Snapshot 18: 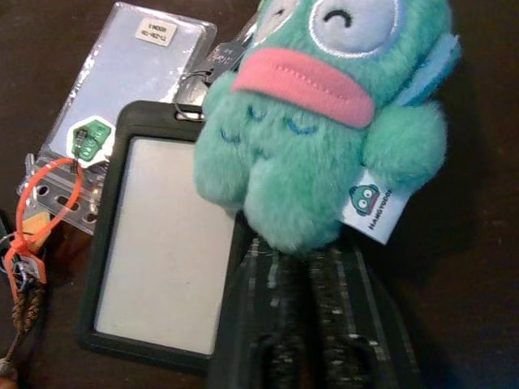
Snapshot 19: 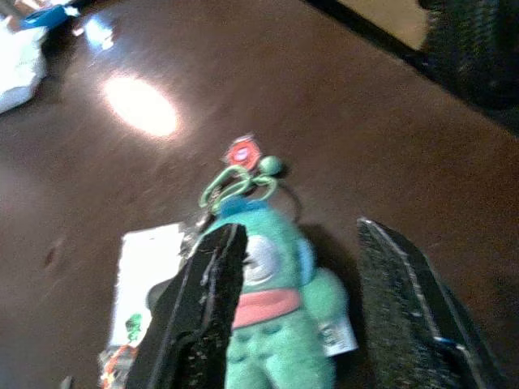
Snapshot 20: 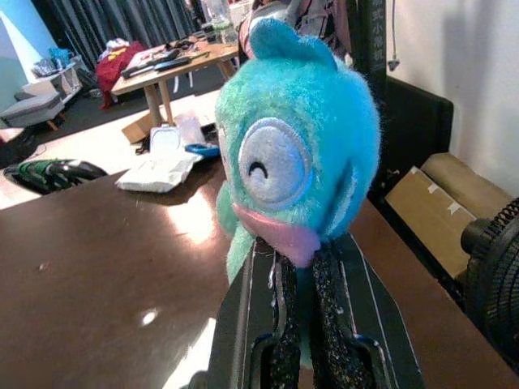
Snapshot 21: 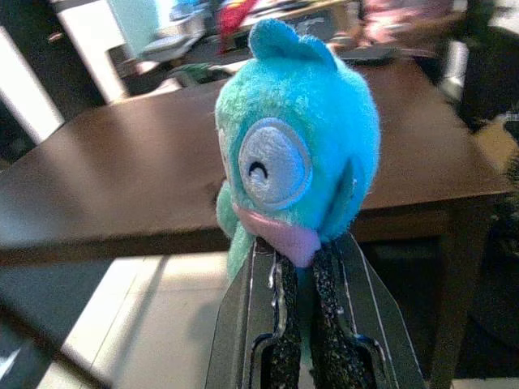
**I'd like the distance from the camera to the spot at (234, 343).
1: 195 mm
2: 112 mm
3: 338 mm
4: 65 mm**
4

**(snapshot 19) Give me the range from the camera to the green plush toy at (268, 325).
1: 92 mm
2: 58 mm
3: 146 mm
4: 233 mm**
3

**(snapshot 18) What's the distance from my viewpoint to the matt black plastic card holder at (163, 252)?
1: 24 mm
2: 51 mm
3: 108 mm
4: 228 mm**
3

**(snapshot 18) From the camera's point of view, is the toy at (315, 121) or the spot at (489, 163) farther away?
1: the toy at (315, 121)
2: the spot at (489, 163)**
2

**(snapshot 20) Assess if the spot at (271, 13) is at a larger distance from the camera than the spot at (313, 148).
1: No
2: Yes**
2

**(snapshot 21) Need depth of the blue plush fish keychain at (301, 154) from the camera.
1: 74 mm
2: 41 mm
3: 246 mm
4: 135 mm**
1

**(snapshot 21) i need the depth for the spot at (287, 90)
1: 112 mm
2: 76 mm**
2

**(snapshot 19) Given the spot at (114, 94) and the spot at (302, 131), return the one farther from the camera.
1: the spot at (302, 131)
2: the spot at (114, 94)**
2

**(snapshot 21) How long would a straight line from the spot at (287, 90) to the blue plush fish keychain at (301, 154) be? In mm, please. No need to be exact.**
15 mm.

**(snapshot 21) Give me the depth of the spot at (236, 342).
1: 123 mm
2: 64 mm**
2

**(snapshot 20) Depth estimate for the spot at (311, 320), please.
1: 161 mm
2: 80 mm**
2

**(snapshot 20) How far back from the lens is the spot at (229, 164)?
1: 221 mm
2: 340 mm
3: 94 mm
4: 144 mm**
3

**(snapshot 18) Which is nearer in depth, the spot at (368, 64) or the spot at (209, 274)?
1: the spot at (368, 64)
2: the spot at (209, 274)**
1

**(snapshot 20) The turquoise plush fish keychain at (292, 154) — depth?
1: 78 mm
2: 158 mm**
1

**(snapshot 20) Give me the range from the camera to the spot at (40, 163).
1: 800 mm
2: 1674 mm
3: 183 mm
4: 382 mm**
1

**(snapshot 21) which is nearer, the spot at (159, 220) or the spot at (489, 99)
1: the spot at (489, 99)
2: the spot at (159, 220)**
2

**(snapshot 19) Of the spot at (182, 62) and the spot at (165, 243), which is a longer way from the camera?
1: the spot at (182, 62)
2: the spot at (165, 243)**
1

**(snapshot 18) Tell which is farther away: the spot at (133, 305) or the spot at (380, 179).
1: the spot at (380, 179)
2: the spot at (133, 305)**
2

